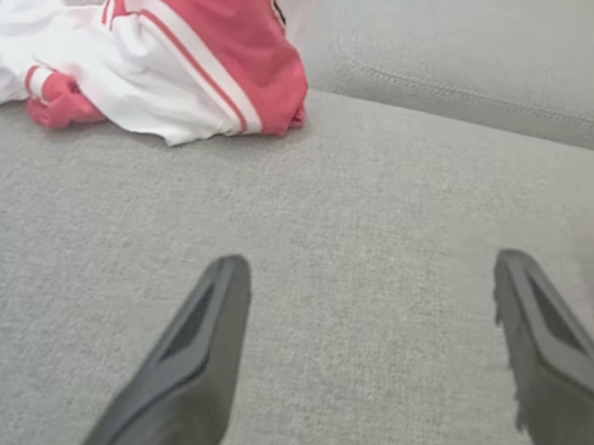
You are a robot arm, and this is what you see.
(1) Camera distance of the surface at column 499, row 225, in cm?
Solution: Its depth is about 33.1 cm.
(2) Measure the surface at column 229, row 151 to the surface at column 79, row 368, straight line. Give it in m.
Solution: The distance is about 0.164 m.
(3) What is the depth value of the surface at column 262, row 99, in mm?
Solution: It's roughly 367 mm from the lens.
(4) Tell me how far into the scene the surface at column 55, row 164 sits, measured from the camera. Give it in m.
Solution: Approximately 0.331 m.
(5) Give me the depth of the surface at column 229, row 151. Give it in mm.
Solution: Maybe 359 mm.
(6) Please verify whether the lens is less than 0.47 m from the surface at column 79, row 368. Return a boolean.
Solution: true
